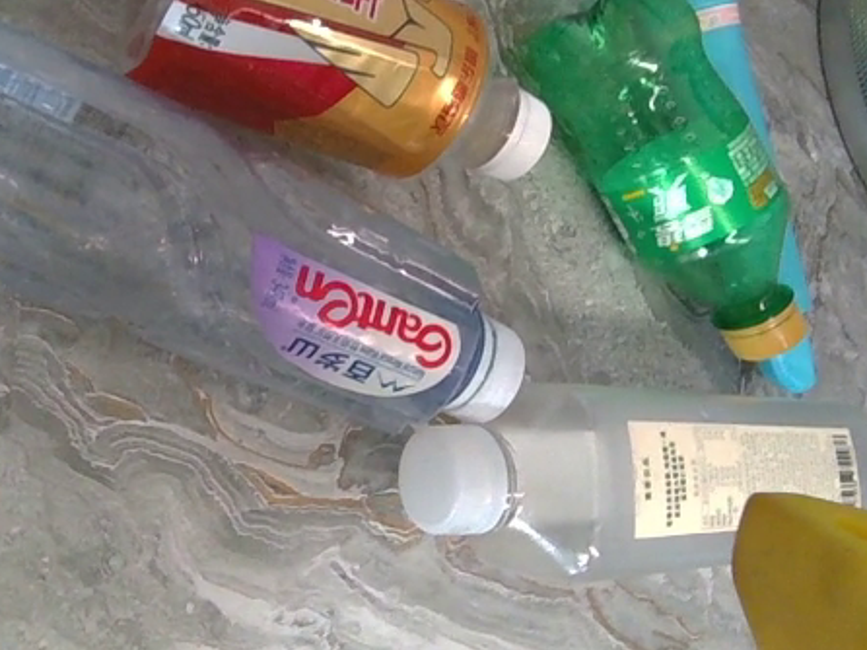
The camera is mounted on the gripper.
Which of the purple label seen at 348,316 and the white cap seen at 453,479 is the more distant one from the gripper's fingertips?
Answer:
The white cap
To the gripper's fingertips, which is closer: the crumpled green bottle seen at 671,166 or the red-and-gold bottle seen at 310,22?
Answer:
The red-and-gold bottle
